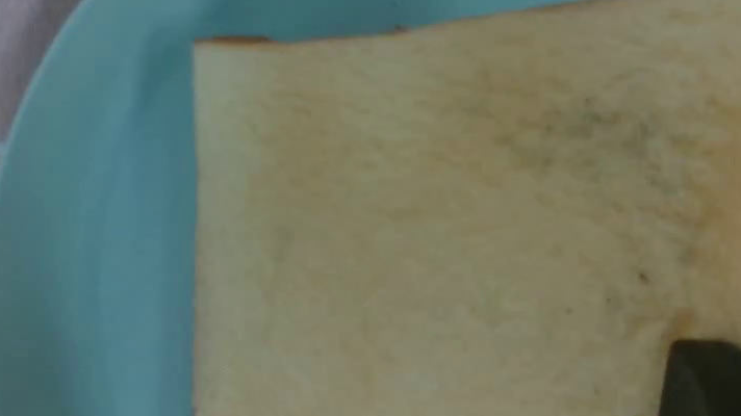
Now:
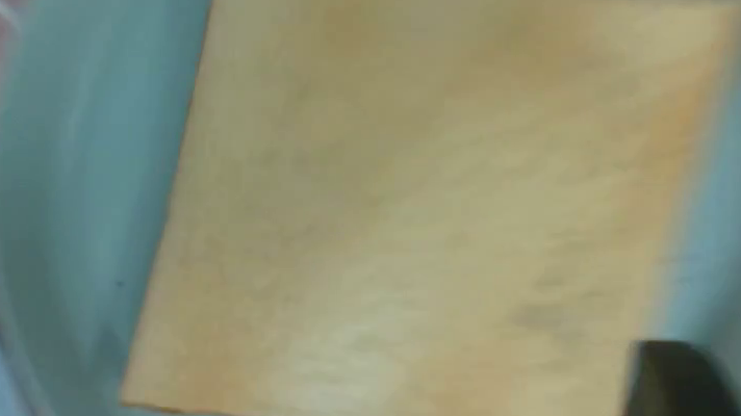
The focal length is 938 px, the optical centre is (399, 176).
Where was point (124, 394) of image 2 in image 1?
out of view
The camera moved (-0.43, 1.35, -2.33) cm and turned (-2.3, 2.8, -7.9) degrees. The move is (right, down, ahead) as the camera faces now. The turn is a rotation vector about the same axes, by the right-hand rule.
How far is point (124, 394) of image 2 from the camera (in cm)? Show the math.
In image 1: out of view, so can't triangulate
Estimated depth ~ 22.0 cm
